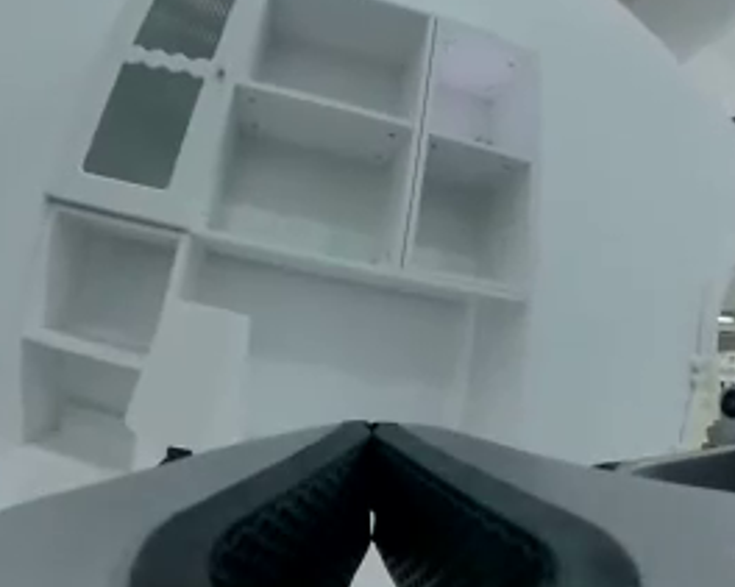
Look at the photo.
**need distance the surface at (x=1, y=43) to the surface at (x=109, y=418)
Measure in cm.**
106.4

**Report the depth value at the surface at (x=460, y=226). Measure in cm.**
109.1

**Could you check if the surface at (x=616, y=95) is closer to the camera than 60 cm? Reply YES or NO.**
NO.

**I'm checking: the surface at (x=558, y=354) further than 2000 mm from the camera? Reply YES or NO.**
NO.

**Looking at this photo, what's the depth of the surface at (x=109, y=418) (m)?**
0.871

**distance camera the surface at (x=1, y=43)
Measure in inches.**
32.2

